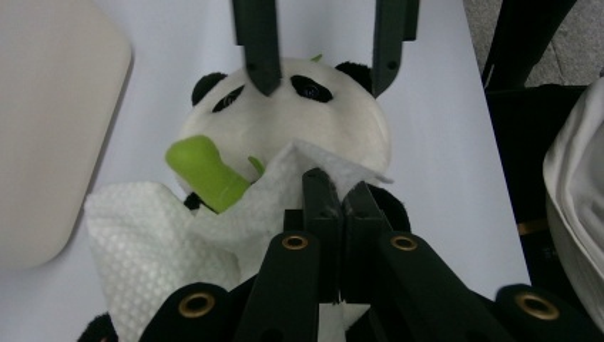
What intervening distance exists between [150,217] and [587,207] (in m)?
0.334

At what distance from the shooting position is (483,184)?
0.241 m

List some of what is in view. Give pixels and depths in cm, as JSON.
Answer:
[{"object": "white wipe", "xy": [164, 235], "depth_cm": 9.4}]

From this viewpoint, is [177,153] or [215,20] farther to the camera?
[215,20]

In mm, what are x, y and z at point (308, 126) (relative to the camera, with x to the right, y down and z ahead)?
(3, -24, 167)

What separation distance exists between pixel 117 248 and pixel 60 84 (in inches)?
9.15

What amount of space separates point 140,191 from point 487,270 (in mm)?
233

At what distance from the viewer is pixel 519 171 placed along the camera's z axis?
0.329 meters

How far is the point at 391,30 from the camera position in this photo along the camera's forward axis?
0.112m

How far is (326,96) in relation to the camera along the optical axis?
0.614ft

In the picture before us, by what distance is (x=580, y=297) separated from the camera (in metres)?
0.263

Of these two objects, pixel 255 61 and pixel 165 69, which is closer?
pixel 255 61

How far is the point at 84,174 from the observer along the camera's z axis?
281 mm

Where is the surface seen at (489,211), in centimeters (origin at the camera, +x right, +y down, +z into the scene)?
(14.3, 3.1, 23.5)

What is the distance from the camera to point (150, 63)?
1.072 feet

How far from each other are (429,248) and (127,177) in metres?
0.295

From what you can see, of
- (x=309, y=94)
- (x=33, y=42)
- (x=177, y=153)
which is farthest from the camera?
(x=33, y=42)

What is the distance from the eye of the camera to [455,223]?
0.236 meters
